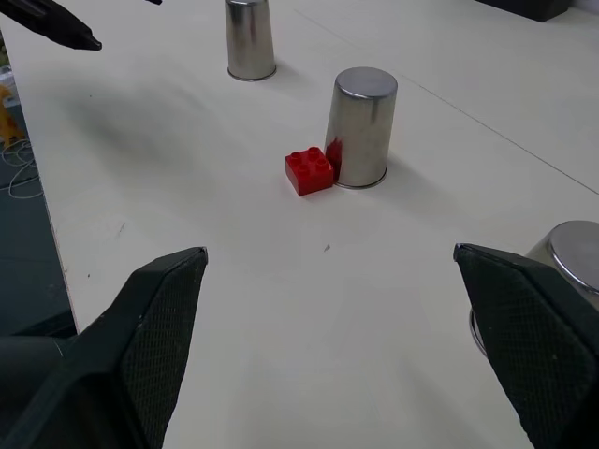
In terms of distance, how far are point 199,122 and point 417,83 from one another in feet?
0.81

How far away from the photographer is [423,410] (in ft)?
0.58

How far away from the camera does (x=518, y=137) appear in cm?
35.5

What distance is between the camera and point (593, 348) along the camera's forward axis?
5.7cm

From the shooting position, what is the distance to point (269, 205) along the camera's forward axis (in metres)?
0.29

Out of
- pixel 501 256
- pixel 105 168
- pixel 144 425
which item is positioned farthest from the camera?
pixel 105 168

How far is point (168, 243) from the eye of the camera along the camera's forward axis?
0.872 ft

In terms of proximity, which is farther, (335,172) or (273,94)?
(273,94)

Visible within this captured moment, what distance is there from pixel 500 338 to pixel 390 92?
21.3 cm

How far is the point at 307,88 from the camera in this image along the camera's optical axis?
408 mm

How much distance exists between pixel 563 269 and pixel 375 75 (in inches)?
7.12

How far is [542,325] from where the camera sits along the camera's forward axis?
0.07m

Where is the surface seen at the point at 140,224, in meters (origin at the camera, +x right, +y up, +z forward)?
(-0.116, -0.001, 0.278)

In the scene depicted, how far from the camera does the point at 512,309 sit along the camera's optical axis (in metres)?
0.08

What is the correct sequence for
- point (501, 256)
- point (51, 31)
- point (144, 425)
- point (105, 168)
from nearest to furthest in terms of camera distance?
point (144, 425), point (501, 256), point (51, 31), point (105, 168)

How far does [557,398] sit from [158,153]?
1.082 ft

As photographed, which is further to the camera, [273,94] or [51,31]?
[273,94]

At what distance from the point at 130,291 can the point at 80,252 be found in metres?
0.23

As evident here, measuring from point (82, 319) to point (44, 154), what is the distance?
189 mm

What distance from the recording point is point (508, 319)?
0.254ft

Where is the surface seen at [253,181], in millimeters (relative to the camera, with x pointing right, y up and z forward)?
(-34, 35, 307)

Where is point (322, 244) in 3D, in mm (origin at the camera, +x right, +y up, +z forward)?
(20, -15, 265)

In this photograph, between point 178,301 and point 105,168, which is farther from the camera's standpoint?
point 105,168
